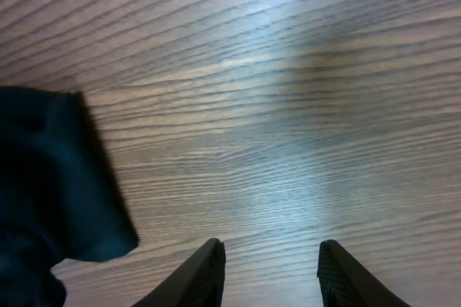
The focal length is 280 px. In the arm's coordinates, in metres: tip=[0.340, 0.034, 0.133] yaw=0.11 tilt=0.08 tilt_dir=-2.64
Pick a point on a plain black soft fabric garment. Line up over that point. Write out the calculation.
Plain black soft fabric garment: pixel (63, 216)
Going straight down, the gripper lands at: (285, 117)
Error right in the picture ≈ -0.208 m
Error up in the picture ≈ -0.097 m
Picture right, in the arm's axes = (cos(yaw), sin(yaw)) = (cos(0.11), sin(0.11)) = (0.994, 0.110)
Picture up, in the arm's axes = (-sin(yaw), cos(yaw)) = (-0.110, 0.994)
Move = error right × picture right + error up × picture up = -0.208 × (0.994, 0.110) + (-0.097) × (-0.110, 0.994) = (-0.196, -0.119) m
New position = tip + move = (0.340, 0.034) + (-0.196, -0.119) = (0.144, -0.085) m
Length of the move = √((-0.196)² + (-0.119)²) = 0.229 m
Lined up before the move (within 0.02 m)? 0.229 ≥ 0.02, so no
